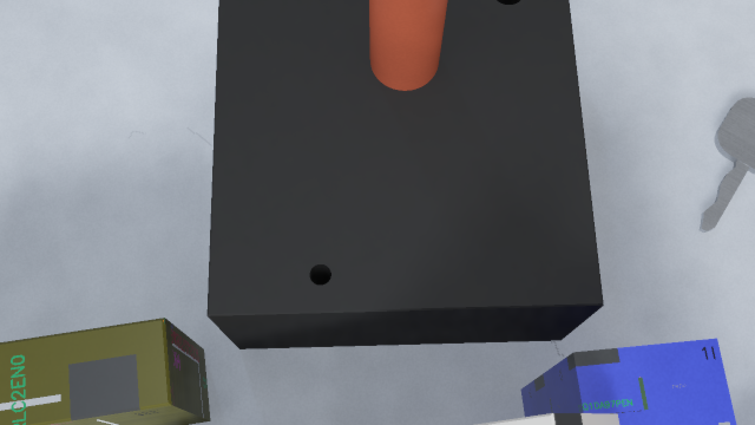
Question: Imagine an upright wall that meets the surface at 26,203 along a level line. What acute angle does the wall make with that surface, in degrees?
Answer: 90 degrees

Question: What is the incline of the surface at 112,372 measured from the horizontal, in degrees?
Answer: 0 degrees

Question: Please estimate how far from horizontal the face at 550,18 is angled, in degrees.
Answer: 0 degrees

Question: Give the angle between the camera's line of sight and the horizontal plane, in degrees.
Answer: 72 degrees

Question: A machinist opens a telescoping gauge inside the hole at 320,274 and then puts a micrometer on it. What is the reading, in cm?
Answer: 0.6 centimeters

